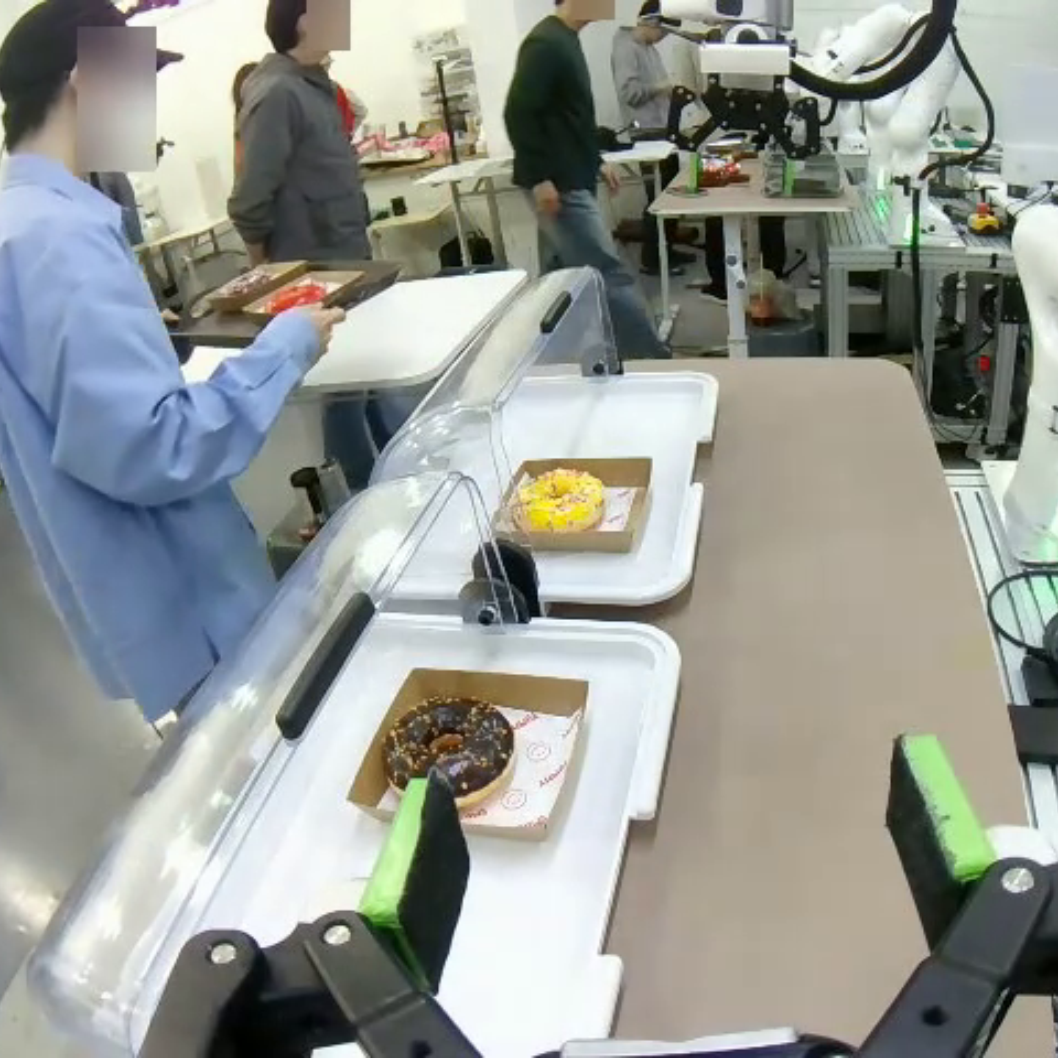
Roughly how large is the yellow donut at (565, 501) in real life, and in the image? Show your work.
True span ≈ 8.4 cm
Edges: (519, 501), (605, 501)
Span in the image = 605 - 519 = 86 px
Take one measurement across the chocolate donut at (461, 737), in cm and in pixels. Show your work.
True span ≈ 8.9 cm
Edges: (384, 751), (512, 751)
Span in the image = 512 - 384 = 128 px
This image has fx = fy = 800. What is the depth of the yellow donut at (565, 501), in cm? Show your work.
Distance from the camera = focal length × true span / span in the image = 800 × 8.4 / 86 = 78.1 cm
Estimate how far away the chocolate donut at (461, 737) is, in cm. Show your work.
Distance from the camera = focal length × true span / span in the image = 800 × 8.9 / 128 = 55.6 cm
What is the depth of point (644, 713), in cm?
55.0
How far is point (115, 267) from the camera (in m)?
0.65
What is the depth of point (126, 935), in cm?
28.7
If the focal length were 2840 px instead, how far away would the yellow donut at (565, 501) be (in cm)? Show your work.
Distance from the camera = focal length × true span / span in the image = 2840 × 8.4 / 86 = 277.4 cm
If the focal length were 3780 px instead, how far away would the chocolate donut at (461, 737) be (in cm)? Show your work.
Distance from the camera = focal length × true span / span in the image = 3780 × 8.9 / 128 = 262.8 cm
